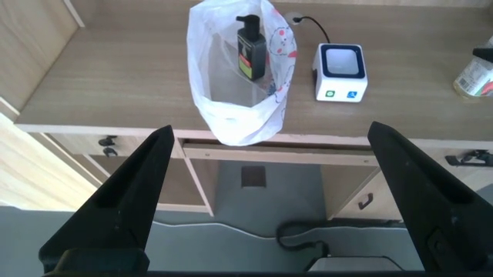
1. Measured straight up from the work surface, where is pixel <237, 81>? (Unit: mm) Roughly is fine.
It's 0 mm up.
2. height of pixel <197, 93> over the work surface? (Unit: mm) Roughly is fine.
Its height is 102 mm.
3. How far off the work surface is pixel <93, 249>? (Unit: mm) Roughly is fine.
It's 343 mm up.
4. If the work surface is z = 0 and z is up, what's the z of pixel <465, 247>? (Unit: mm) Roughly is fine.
Its height is 341 mm.
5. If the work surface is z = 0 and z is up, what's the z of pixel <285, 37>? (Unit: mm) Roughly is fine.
It's 64 mm up.
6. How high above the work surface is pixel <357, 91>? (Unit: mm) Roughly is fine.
It's 33 mm up.
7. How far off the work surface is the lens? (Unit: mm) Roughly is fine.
It's 417 mm up.
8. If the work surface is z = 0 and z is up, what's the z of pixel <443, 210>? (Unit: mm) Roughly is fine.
It's 339 mm up.
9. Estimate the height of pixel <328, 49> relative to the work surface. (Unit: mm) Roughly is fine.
It's 66 mm up.
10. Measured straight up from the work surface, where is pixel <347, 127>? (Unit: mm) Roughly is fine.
Its height is 0 mm.
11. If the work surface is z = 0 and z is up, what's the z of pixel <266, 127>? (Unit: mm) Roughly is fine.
Its height is 39 mm.
